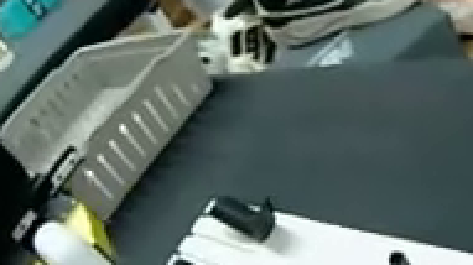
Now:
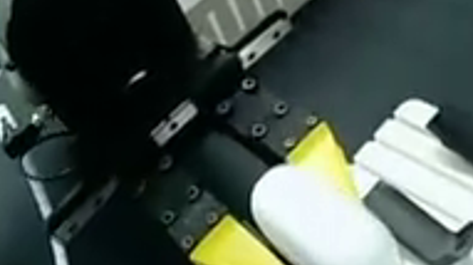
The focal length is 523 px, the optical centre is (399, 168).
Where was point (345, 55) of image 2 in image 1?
[184, 179]
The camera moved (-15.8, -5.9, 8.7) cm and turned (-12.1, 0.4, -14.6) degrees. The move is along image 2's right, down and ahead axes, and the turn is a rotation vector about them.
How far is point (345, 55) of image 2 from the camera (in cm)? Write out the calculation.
In image 1: (184, 179)
Lens distortion: too large to triangulate
Depth by eye ≈ 38.3 cm
